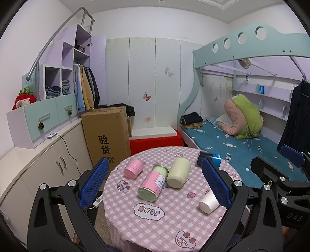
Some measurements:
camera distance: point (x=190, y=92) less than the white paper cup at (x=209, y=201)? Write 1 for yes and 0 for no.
0
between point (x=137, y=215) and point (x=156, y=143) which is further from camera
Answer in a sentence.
Point (x=156, y=143) sits farther back.
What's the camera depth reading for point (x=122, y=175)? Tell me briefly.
0.47 meters.
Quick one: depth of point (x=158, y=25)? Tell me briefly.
About 1.45 meters from the camera.
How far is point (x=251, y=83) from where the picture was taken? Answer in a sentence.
I'd say 1.43 meters.
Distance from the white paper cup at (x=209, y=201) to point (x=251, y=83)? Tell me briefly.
Around 2.09 meters, point to point.
